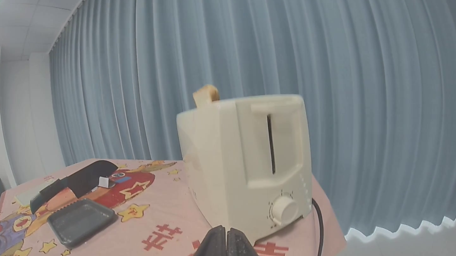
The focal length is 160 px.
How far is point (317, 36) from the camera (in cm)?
70.1
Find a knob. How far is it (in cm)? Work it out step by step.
Location: (284, 210)
Edge pixels: (271, 216), (297, 204)
Apparent size = sqrt((297 - 271)**2 + (216 - 204)**2) = 29 px
True size ~ 3.0 cm
Depth = focal length * true size / apparent size = 160 * 3.0 / 29 = 16.6 cm
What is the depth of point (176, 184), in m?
0.375
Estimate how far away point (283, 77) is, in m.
0.812
